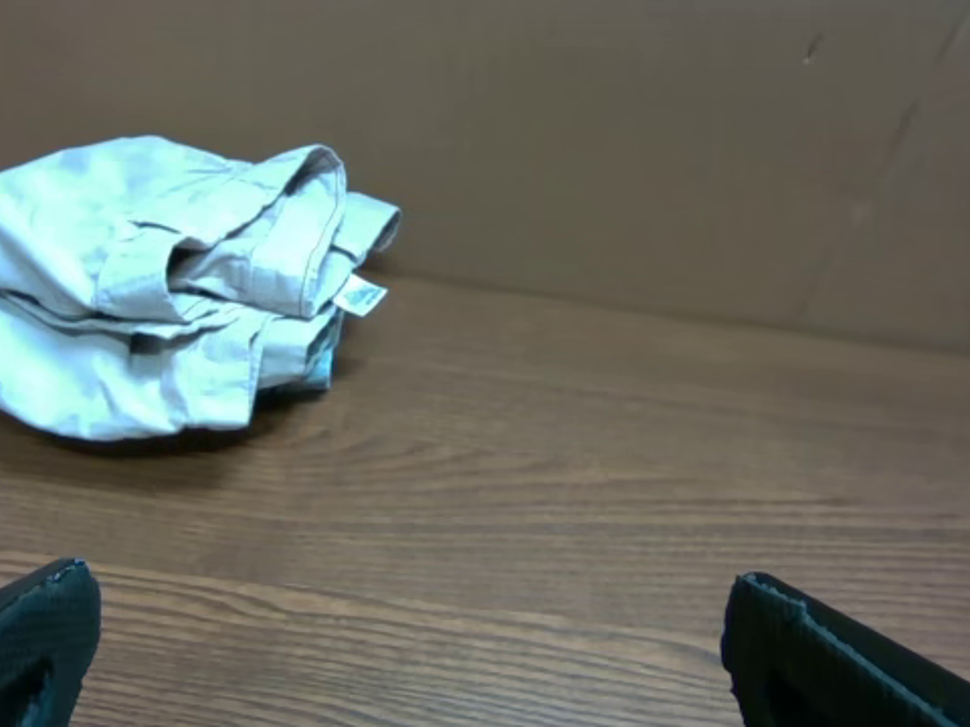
Query: Along the viewing direction, how far away is the fabric @ 102,283, in cm?
Result: Around 33.0 cm.
Query: Relative to where the hand is now, is the fabric @ 102,283 left or right?
Result: I'm going with left.
